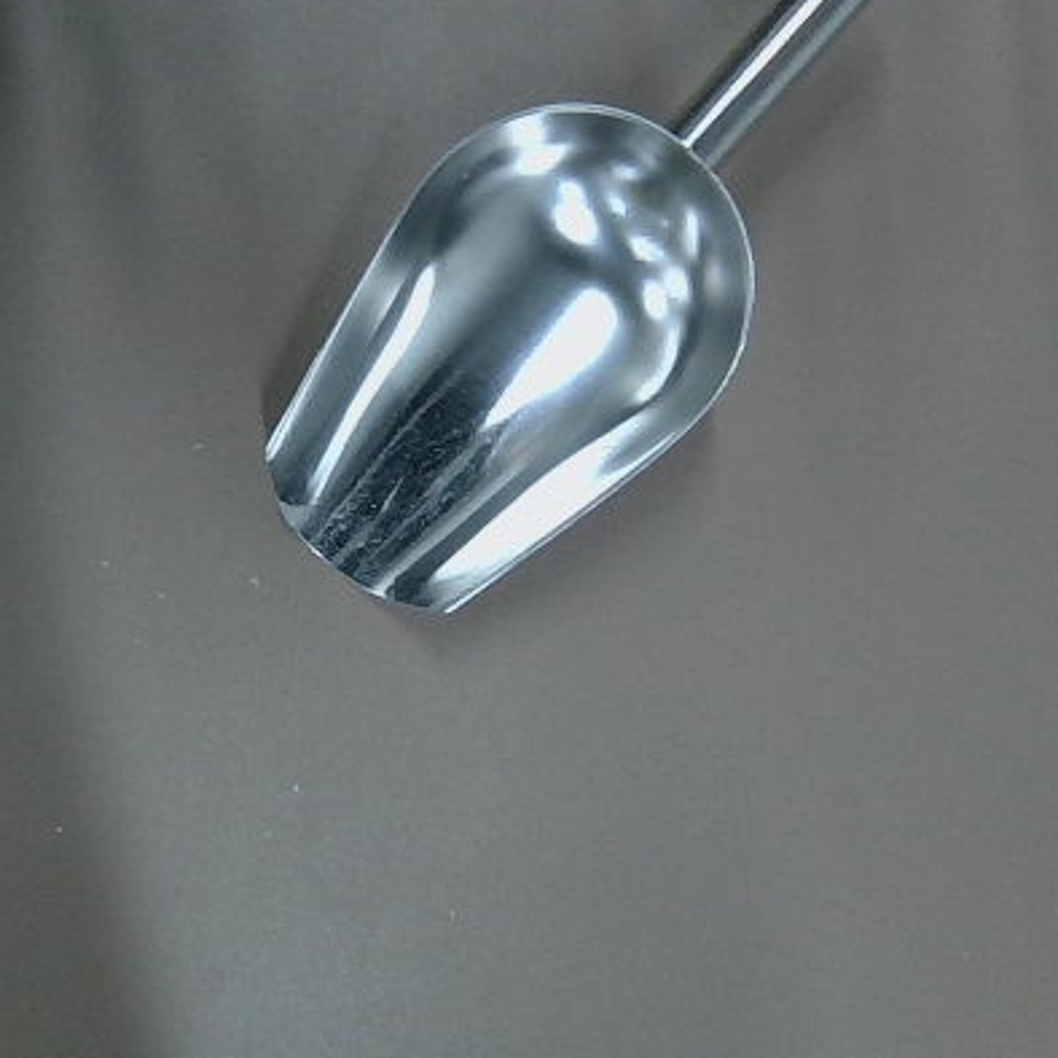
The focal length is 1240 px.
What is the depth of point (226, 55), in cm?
35.2
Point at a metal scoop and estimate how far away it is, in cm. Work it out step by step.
Location: (541, 326)
Edges: (474, 135), (749, 319)
Size in pixels = sqrt((749 - 474)^2 + (319 - 135)^2) = 331 px
Real size: about 8.8 cm
Depth = focal length * real size / size in pixels = 1240 * 8.8 / 331 = 33.0 cm
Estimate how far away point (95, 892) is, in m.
0.37
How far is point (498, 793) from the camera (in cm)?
37.2
